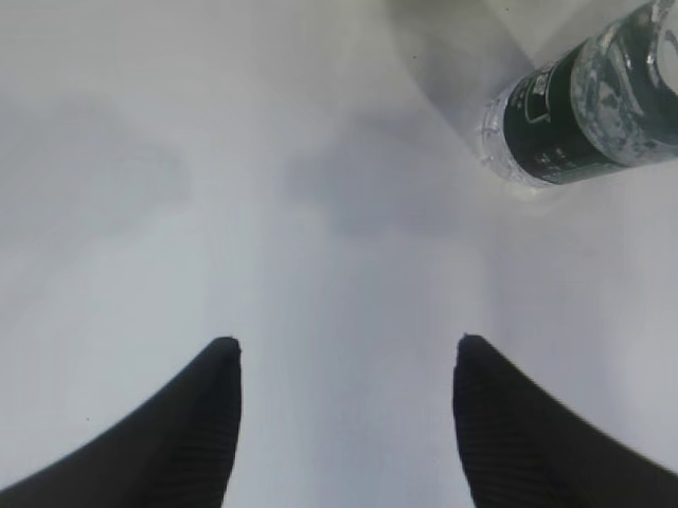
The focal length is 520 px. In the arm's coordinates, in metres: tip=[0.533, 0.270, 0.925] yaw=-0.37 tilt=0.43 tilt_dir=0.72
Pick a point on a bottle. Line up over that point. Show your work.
Bottle: at (591, 115)
Where the gripper would land: (286, 305)
Error right in the picture ≈ 0.102 m
Error up in the picture ≈ 0.078 m
Picture right, in the arm's axes = (cos(yaw), sin(yaw)) = (cos(-0.37), sin(-0.37)) = (0.932, -0.362)
Picture up, in the arm's axes = (-sin(yaw), cos(yaw)) = (0.362, 0.932)
Move = error right × picture right + error up × picture up = 0.102 × (0.932, -0.362) + 0.078 × (0.362, 0.932) = (0.123, 0.036) m
Goal = tip + move = (0.533, 0.270) + (0.123, 0.036) = (0.656, 0.306) m
Length of the move = √(0.123² + 0.036²) = 0.128 m
Already lined up (within 0.02 m)? 0.128 ≥ 0.02, so no
